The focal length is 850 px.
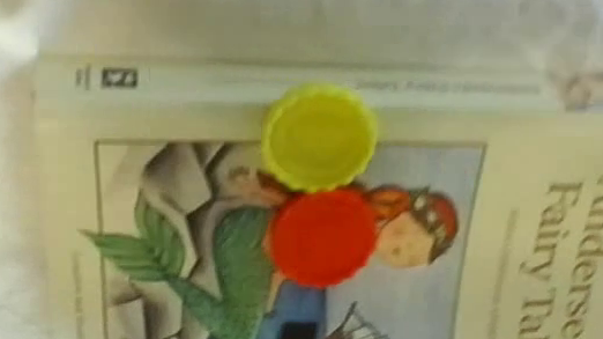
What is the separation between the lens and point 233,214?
9.68 inches

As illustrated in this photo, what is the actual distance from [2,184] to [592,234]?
0.603ft

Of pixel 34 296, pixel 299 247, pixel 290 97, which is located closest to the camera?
pixel 290 97

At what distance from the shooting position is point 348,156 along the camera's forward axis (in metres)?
0.237

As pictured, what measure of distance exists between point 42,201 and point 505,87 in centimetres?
13.5

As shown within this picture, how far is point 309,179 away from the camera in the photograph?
238 mm

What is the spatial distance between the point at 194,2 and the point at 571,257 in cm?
14.8

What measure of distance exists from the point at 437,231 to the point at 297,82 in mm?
66

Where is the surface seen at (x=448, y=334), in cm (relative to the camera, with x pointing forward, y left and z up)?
(27.9, -5.0, -5.6)

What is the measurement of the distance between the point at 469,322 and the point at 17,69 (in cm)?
15.8

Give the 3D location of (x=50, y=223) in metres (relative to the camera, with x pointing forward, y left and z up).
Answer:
(0.238, 0.067, -0.015)

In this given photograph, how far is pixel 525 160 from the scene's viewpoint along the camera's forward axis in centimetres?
25.8

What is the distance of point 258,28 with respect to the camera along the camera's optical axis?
232 mm

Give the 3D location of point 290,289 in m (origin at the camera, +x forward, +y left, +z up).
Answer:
(0.259, 0.003, -0.037)

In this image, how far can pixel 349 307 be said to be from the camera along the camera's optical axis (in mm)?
267

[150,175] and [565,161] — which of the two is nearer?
[150,175]

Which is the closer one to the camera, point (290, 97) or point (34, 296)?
point (290, 97)

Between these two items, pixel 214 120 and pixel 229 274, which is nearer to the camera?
pixel 214 120

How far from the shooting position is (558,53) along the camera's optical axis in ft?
0.845

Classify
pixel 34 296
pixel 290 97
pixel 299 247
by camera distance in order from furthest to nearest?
pixel 34 296, pixel 299 247, pixel 290 97

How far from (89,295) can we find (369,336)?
0.286 feet

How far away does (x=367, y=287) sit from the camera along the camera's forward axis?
0.266 metres

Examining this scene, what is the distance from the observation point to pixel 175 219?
0.243m
